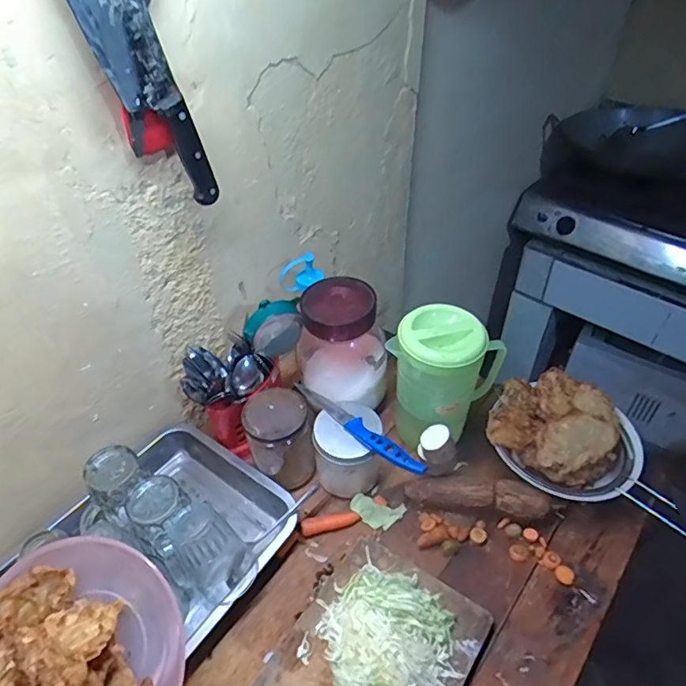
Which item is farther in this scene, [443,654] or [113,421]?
[113,421]

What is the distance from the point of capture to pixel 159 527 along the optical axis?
0.581 metres

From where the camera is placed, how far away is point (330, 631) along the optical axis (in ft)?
1.890

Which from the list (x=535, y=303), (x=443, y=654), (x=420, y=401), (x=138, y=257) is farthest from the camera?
(x=535, y=303)

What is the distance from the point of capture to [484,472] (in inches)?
28.67

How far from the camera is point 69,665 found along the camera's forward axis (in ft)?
1.484

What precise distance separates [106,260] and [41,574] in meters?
0.333

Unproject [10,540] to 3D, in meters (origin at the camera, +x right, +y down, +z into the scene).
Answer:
(-0.402, 0.239, 0.639)

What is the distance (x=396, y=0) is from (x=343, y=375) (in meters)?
0.542

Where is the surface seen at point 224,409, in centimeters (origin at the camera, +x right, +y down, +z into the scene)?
(-15.7, 8.8, 69.7)

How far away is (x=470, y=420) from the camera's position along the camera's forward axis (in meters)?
0.774

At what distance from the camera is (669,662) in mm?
1180

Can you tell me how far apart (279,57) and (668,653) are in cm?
143.4

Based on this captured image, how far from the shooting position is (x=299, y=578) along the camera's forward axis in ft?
2.122

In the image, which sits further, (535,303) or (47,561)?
(535,303)

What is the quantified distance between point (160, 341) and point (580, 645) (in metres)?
0.620

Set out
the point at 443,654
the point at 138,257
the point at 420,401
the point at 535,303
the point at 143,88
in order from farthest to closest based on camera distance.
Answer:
the point at 535,303
the point at 420,401
the point at 138,257
the point at 443,654
the point at 143,88

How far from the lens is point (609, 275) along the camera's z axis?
1341 millimetres

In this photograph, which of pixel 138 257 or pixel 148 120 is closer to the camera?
pixel 148 120

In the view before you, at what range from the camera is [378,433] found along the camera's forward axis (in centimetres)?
66.4

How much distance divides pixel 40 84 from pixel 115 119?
75 mm

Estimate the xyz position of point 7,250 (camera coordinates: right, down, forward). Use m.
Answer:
(-0.325, -0.089, 0.512)

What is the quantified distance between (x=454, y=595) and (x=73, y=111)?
647mm
